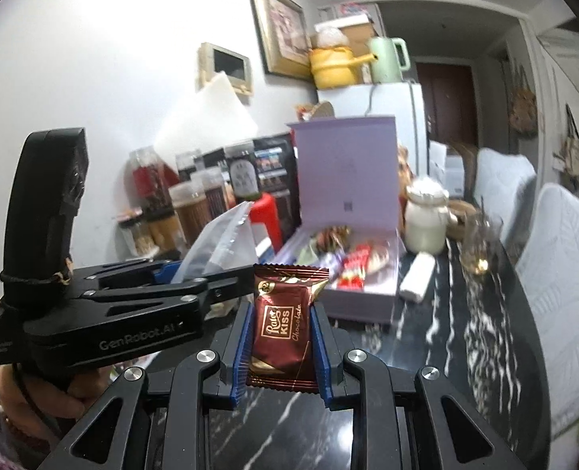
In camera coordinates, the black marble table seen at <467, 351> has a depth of 251 mm.
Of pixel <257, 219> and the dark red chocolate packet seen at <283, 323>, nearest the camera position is the dark red chocolate packet seen at <283, 323>.
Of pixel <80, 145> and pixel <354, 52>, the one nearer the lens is pixel <80, 145>.
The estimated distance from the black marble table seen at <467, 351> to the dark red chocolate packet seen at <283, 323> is 313 mm.
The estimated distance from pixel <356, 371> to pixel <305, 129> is 518 mm.
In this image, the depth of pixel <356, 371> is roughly 72 mm.
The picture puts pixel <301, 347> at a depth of 104 mm.
